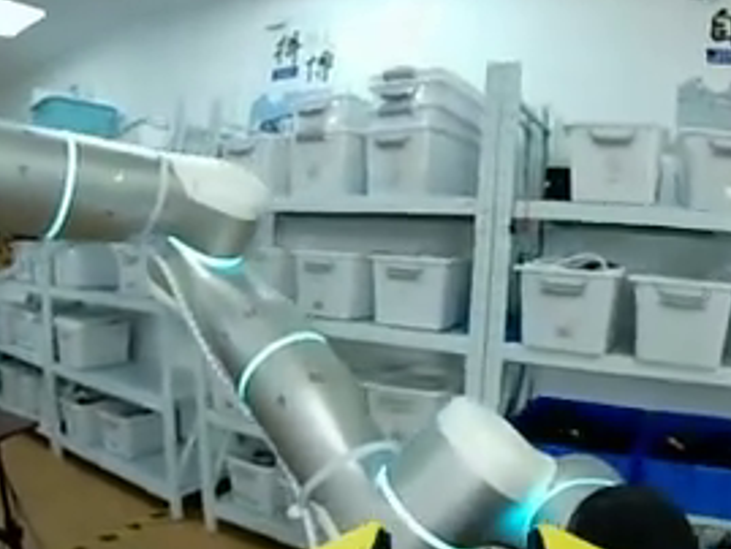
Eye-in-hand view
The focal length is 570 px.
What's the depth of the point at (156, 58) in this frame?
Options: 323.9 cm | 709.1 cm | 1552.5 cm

323.9 cm

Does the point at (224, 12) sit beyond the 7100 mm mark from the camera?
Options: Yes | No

No

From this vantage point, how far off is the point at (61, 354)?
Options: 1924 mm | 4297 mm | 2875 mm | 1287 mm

2875 mm

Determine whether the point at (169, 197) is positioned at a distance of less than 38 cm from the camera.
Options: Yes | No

No

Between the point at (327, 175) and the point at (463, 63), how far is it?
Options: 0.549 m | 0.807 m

0.807 m

